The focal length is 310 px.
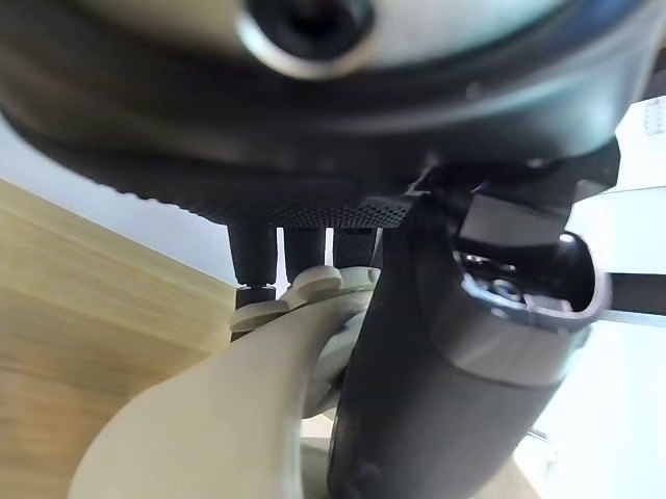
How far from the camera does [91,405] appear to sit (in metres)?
0.131

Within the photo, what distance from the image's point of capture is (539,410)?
64 mm

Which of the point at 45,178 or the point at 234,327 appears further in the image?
the point at 45,178

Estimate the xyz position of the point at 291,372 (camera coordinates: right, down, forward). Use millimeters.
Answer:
(-13, 26, 75)

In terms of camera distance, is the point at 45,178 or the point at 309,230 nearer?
the point at 309,230

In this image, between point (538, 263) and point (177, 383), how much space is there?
0.083 metres

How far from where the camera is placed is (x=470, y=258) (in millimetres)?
61

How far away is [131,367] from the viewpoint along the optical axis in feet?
0.488

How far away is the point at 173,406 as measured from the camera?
0.069 m

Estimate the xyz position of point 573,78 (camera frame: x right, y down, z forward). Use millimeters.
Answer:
(34, -28, 48)

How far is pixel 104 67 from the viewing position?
0.045 metres

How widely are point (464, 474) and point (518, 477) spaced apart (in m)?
0.018

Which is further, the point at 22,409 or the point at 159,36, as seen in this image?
the point at 22,409

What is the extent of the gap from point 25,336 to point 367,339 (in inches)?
7.35

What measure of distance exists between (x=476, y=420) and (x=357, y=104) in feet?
0.207

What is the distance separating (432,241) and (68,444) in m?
0.149

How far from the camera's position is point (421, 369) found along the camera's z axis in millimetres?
62

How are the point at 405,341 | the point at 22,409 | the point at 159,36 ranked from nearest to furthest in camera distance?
the point at 159,36 → the point at 405,341 → the point at 22,409

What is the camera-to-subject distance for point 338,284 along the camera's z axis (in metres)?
0.121

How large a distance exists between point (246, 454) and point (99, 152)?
0.061 metres

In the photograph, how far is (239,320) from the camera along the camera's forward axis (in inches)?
4.74

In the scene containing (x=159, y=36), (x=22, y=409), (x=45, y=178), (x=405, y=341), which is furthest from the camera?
(x=45, y=178)

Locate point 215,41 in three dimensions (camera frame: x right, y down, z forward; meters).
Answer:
(-0.018, -0.030, 0.043)
